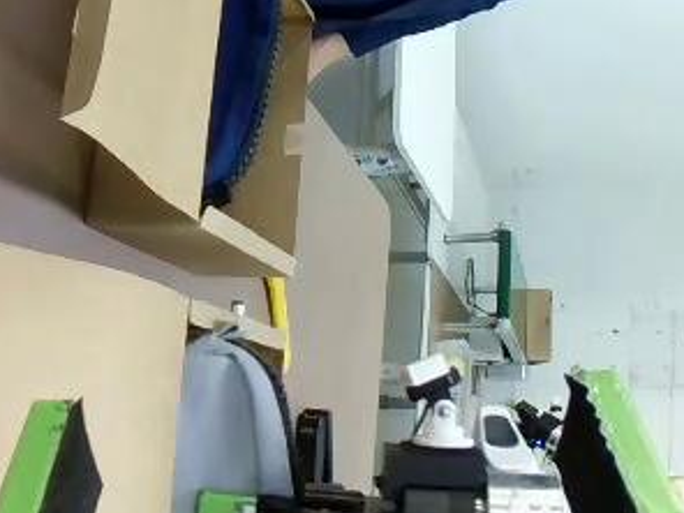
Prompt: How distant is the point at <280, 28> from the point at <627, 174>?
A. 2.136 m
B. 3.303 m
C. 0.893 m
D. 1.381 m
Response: B. 3.303 m

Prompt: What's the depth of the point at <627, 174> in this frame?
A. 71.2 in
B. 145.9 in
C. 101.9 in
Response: B. 145.9 in

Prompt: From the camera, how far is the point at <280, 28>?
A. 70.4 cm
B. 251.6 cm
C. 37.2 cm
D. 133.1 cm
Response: A. 70.4 cm

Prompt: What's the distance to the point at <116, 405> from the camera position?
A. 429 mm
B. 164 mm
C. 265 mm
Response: A. 429 mm

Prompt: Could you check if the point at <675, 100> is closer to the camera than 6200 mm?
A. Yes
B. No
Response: A. Yes

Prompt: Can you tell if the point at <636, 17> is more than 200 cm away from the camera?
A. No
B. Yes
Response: B. Yes

